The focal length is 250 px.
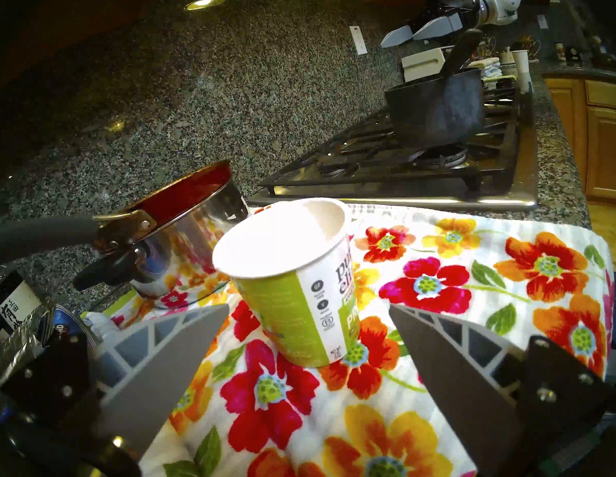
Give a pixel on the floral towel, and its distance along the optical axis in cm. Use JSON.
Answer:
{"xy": [442, 290], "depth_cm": 18.3}

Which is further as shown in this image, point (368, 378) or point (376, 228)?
point (376, 228)

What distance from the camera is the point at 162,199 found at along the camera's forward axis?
225 mm

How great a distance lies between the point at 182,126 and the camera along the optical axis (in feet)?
1.628

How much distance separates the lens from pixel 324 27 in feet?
2.422

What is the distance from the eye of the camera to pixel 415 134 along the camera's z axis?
0.359m

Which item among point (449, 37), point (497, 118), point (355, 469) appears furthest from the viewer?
point (497, 118)

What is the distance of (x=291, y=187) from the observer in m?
0.512

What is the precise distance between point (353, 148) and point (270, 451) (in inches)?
22.35

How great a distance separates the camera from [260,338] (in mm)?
206

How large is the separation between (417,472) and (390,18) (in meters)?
1.517

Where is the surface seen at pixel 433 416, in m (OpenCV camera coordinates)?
(0.066, 0.094, 0.116)

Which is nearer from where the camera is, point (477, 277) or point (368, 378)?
point (368, 378)

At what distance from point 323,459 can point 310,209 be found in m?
0.152

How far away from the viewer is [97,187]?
40.2 cm

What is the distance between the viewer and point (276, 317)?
13.5cm

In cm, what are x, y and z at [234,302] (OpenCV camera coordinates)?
(-7.9, 6.9, 26.5)

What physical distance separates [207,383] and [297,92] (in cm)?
74.7
